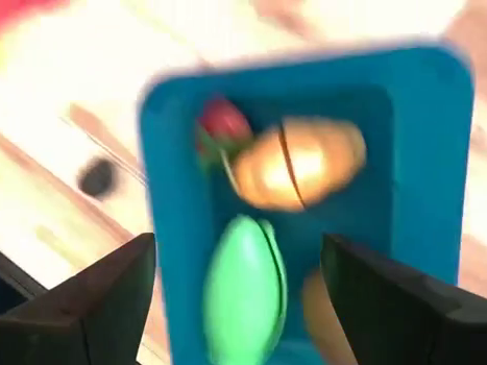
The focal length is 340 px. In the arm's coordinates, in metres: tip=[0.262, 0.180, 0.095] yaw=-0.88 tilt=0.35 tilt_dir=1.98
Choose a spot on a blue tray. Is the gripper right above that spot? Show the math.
Blue tray: pixel (398, 90)
Where the gripper would land: (275, 191)
Offset right in the picture ≈ 0.055 m
Offset up in the picture ≈ 0.051 m
Picture right, in the arm's axes = (cos(yaw), sin(yaw)) = (cos(-0.88), sin(-0.88)) = (0.637, -0.771)
Picture up, in the arm's axes = (-sin(yaw), cos(yaw)) = (0.771, 0.637)
Move = offset right × picture right + offset up × picture up = 0.055 × (0.637, -0.771) + 0.051 × (0.771, 0.637) = (0.074, -0.010) m
Goal = tip + move = (0.262, 0.180) + (0.074, -0.010) = (0.336, 0.170) m
Distance to move = √(0.074² + (-0.010)²) = 0.075 m
Lined up (within 0.02 m)? 0.075 ≥ 0.02, so no
